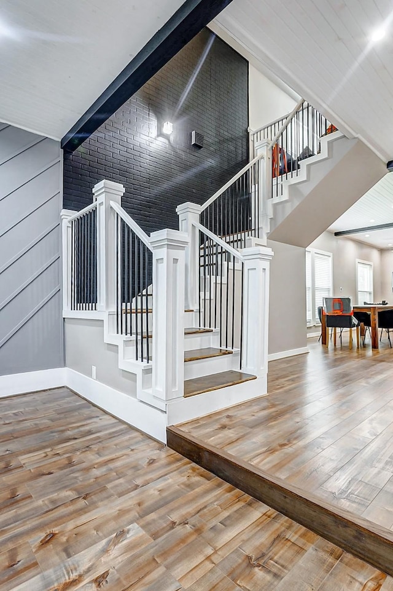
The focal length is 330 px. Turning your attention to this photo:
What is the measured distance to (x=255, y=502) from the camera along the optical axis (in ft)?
5.35

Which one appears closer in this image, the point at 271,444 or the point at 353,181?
the point at 271,444

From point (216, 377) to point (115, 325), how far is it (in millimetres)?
1007

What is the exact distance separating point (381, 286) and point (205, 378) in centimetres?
1075

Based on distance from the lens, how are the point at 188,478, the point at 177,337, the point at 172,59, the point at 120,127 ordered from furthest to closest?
the point at 172,59 > the point at 120,127 > the point at 177,337 > the point at 188,478

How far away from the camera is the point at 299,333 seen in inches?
215

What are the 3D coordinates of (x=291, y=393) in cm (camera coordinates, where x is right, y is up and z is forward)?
(89, -92, 306)

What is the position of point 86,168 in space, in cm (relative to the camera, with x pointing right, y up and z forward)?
(-135, 155, 397)

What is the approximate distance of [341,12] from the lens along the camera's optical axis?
226cm

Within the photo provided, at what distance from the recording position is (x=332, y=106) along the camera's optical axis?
3.29 metres

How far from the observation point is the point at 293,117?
15.7ft

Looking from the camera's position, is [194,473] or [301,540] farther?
[194,473]

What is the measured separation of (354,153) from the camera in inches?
159

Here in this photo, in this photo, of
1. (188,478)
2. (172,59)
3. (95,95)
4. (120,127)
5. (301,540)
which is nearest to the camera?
(301,540)

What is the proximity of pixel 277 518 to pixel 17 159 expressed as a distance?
3877mm

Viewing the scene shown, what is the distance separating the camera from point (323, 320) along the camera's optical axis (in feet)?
21.7

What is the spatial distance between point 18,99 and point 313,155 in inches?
136

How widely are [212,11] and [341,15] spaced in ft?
3.10

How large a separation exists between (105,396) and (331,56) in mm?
3453

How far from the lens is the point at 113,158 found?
428cm

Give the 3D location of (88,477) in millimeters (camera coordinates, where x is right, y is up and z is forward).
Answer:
(-613, -1028, 1838)

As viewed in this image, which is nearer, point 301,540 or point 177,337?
point 301,540

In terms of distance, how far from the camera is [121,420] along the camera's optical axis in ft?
8.70
